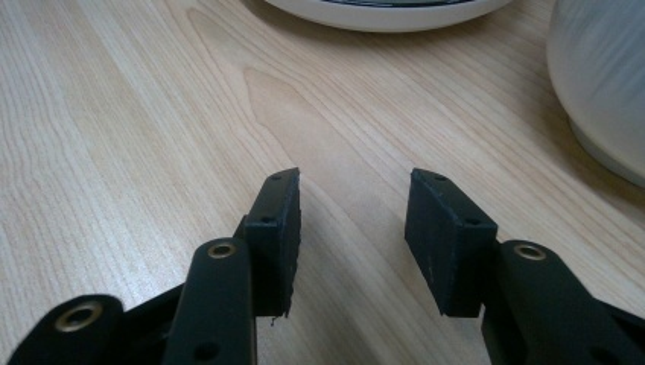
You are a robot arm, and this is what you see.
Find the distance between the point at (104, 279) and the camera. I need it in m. Approximately 0.103 m.
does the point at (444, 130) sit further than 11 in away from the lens no
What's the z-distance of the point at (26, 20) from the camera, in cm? Close to 17.1 cm.
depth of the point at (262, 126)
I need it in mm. 133 mm from the camera.
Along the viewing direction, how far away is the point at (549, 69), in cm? Depth: 11.5 cm.
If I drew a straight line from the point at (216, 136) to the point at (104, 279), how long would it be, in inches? 2.4 in
